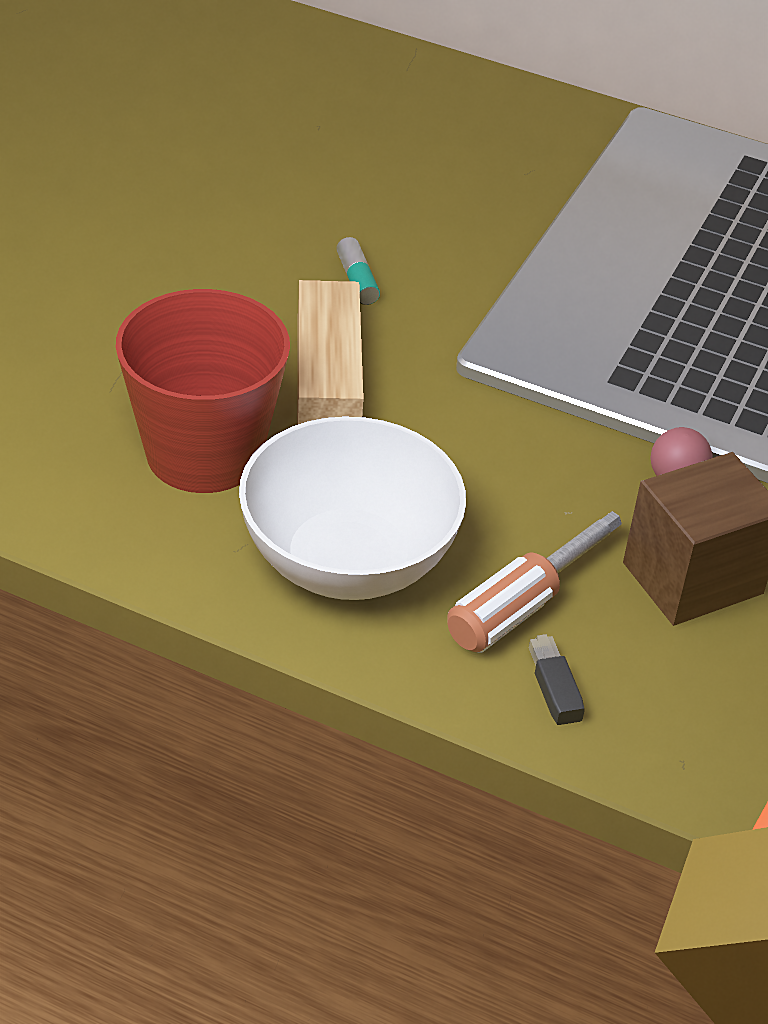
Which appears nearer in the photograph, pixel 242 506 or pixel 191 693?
pixel 242 506

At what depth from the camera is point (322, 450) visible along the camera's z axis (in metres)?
0.972

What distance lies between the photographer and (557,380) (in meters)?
1.053

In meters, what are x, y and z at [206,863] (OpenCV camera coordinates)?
(-0.164, 0.325, 1.710)

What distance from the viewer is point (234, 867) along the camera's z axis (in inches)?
67.27

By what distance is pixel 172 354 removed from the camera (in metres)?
1.000

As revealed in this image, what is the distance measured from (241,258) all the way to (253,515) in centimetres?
25.6

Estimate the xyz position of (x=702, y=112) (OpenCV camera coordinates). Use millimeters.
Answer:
(241, -302, 1399)

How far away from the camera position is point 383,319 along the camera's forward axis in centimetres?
110.2

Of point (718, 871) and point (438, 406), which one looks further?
point (438, 406)

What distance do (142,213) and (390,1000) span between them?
0.782 m

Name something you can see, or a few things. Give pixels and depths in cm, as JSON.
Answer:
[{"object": "ball", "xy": [679, 450], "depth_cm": 99.0}, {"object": "battery", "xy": [358, 269], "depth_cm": 111.2}]

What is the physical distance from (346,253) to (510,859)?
0.789 meters

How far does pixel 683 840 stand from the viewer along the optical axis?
0.850 meters

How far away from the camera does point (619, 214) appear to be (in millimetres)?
1173

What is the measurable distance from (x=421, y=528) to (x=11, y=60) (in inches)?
20.90

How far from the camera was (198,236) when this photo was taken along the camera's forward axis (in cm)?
115.0

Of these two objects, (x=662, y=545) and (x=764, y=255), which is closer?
(x=662, y=545)
